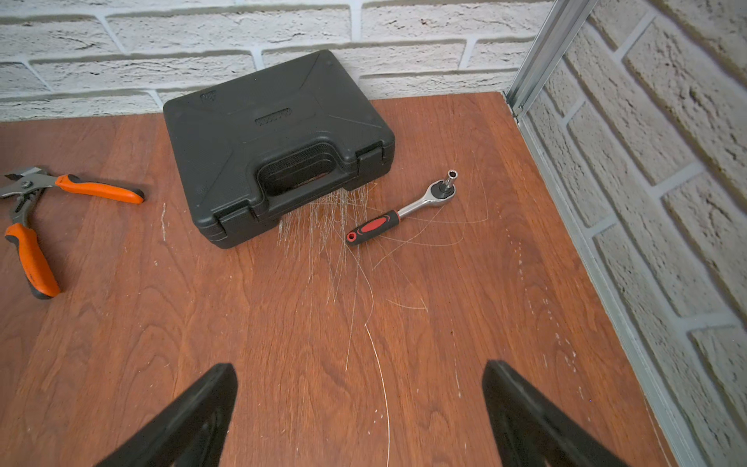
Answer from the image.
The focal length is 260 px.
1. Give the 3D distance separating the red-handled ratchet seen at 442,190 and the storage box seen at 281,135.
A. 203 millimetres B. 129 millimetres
A.
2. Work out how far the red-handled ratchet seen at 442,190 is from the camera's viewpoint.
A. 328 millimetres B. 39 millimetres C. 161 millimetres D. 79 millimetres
A.
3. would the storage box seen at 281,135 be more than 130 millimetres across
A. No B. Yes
B.
